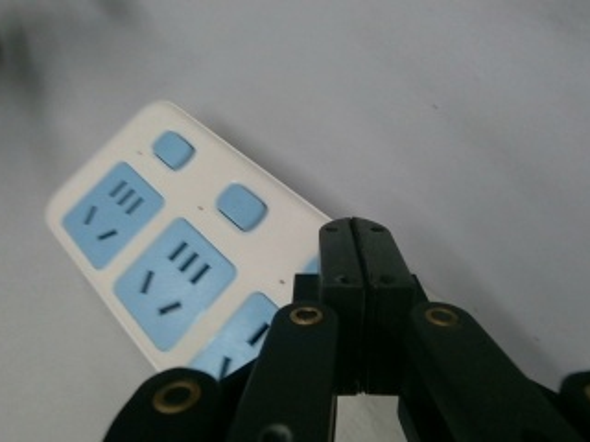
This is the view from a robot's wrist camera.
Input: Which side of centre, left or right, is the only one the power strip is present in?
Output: Left
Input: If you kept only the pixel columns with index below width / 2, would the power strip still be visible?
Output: Yes
